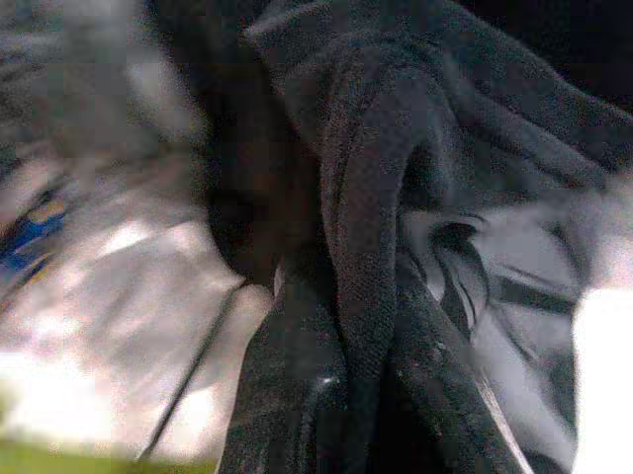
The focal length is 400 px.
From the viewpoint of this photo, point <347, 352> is 61 mm away.
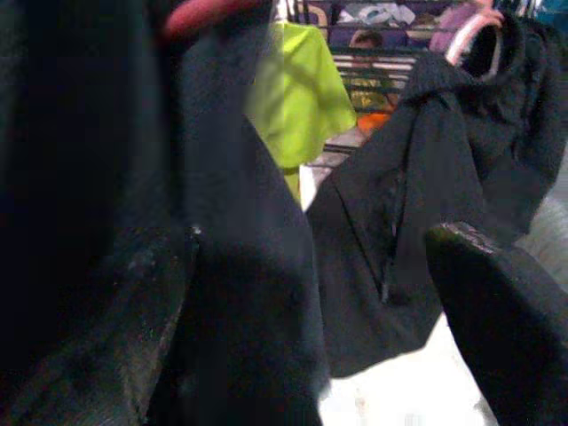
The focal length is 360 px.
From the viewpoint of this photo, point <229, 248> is 110 mm away.
